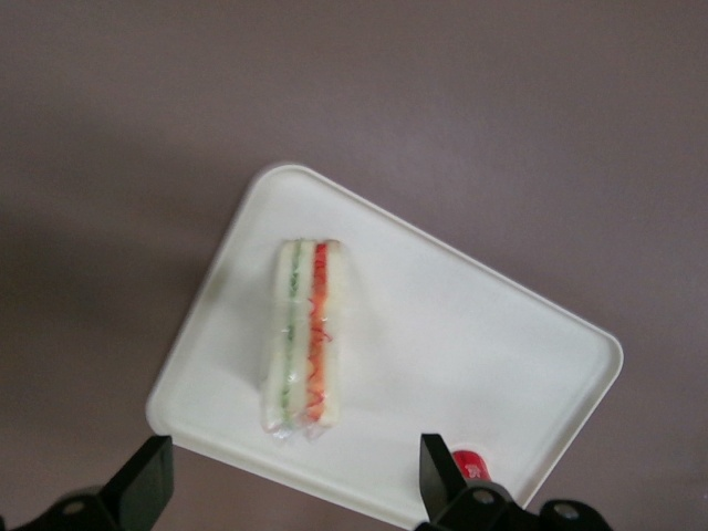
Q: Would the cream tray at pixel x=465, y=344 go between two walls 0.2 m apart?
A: Nope
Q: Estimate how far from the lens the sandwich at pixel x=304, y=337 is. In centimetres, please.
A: 30.3 cm
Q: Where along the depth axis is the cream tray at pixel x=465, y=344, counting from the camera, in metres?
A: 0.390 m
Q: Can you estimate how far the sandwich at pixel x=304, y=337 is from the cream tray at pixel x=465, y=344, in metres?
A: 0.162 m
